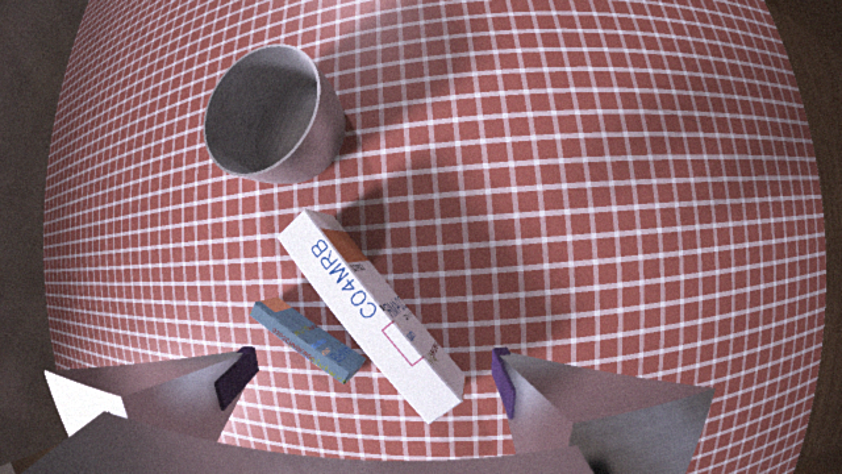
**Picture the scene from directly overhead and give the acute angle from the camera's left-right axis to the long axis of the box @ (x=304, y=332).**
30°

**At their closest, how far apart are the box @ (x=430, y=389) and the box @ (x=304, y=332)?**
1.6 centimetres

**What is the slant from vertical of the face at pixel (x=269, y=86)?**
8°

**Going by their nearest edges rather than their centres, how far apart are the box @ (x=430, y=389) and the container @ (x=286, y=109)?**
2.0 centimetres

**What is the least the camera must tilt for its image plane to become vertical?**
81°

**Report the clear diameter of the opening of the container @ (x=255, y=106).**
6.5 centimetres

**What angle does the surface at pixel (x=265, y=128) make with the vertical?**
88°

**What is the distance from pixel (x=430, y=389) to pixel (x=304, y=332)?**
7.0 centimetres

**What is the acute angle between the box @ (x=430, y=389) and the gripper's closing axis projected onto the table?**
51°

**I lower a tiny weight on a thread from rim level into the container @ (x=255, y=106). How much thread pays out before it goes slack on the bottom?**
4.2 centimetres

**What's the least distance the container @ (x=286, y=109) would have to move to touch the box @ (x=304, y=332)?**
6.1 centimetres

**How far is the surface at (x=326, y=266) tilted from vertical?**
90°

